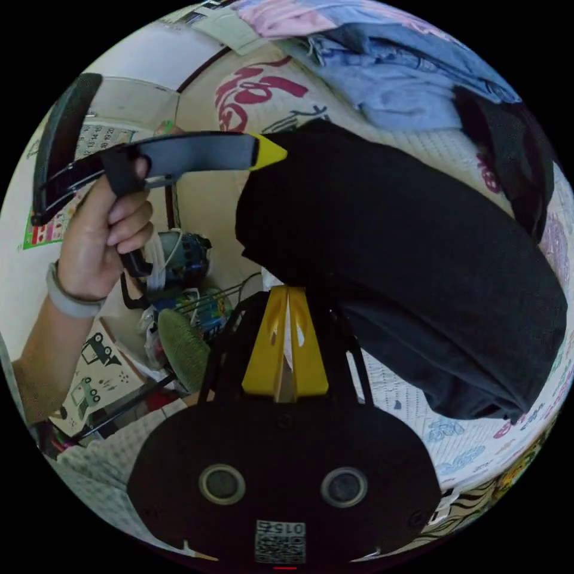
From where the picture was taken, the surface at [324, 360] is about 71 millimetres away.
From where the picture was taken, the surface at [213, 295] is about 792 millimetres away.
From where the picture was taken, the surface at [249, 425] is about 43 millimetres away.
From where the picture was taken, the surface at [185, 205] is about 880 millimetres away.
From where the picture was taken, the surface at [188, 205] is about 866 millimetres away.
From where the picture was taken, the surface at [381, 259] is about 109 millimetres away.
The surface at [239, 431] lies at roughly 41 millimetres from the camera.
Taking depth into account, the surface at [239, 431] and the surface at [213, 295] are 834 millimetres apart.
